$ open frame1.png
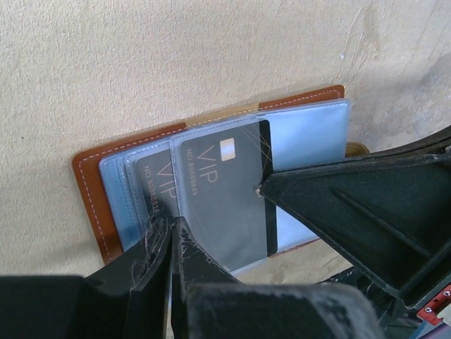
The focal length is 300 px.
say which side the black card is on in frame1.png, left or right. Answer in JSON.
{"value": "left"}
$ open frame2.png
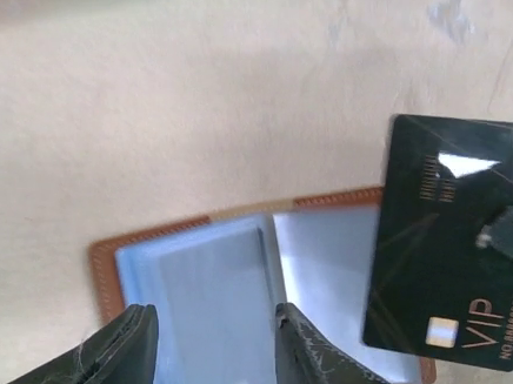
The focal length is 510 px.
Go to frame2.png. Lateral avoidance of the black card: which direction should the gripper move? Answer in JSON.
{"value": "left"}
